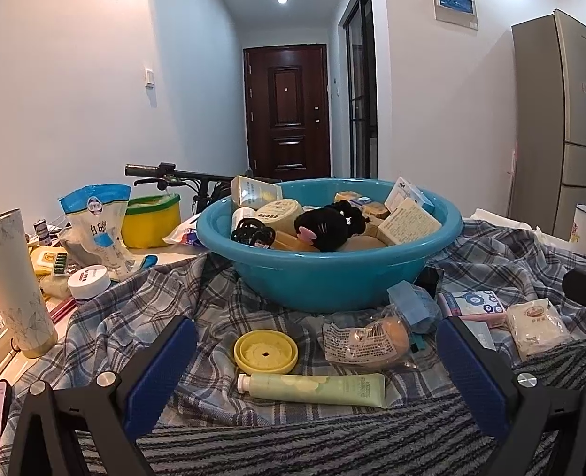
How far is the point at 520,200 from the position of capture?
4.774 ft

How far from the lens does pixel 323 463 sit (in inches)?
4.40

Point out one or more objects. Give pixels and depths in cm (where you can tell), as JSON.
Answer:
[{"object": "teal basin", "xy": [332, 274], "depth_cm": 25.5}, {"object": "tall patterned tumbler", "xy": [12, 283]}, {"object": "yellow lid", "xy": [266, 351], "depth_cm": 25.5}, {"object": "white bread packet", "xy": [536, 328], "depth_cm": 20.5}, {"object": "clear snack packet", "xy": [367, 342]}, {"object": "green tube", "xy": [313, 389], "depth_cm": 20.0}]

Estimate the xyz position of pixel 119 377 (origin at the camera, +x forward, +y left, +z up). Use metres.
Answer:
(0.070, 0.054, -0.043)

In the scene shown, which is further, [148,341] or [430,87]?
[430,87]

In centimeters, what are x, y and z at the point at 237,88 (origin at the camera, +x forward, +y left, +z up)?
(329.9, 73.6, 189.1)

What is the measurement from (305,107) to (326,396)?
13.549 ft

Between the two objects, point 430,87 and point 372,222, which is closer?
point 372,222

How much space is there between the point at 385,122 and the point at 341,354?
1623 mm

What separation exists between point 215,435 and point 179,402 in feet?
0.222

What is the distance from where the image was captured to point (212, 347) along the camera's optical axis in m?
0.253

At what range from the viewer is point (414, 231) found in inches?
12.25

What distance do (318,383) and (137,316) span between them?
0.747ft

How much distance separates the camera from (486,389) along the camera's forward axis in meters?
0.064

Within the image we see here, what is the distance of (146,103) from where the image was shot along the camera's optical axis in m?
1.162

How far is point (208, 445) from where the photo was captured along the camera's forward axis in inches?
4.84

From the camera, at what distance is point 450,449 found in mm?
101

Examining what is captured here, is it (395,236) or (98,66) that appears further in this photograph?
(98,66)
